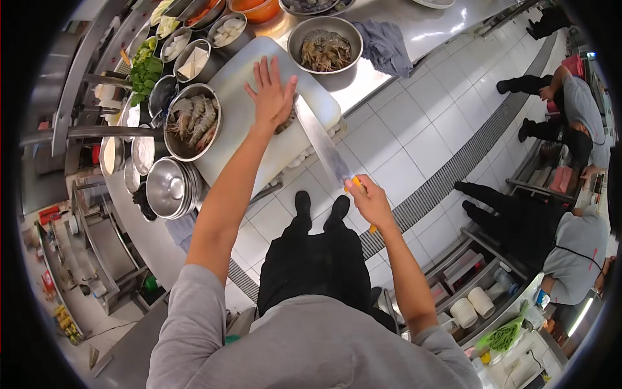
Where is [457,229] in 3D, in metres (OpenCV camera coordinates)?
(1.074, 0.301, 1.268)

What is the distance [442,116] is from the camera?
1.166 metres

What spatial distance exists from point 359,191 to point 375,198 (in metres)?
0.041

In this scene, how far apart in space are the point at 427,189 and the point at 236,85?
1.304 meters

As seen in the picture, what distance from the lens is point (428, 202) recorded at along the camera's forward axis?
50.54 inches

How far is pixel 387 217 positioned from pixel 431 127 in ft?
3.725

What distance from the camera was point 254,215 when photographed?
1.348 m

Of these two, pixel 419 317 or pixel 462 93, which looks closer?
pixel 419 317

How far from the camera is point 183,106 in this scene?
39.5 cm

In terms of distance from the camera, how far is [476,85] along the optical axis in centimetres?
105.1

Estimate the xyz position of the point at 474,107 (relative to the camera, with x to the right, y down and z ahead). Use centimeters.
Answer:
(119.0, -64.1, 109.6)

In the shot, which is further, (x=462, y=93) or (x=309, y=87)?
(x=462, y=93)

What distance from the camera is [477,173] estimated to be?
1178 millimetres

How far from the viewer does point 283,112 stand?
403mm

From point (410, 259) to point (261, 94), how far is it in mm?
494

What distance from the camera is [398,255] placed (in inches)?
15.33

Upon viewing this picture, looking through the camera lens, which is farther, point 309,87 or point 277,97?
point 309,87

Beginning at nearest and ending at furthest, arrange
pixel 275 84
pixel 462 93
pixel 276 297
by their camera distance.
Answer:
pixel 275 84 < pixel 276 297 < pixel 462 93

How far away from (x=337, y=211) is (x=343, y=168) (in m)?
0.871

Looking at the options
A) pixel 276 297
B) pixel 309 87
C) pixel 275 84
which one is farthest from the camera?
pixel 276 297

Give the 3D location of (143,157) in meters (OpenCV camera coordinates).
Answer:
(-0.588, -0.112, 0.460)

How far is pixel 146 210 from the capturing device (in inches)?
17.44

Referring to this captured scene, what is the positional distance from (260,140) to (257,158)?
0.038 meters
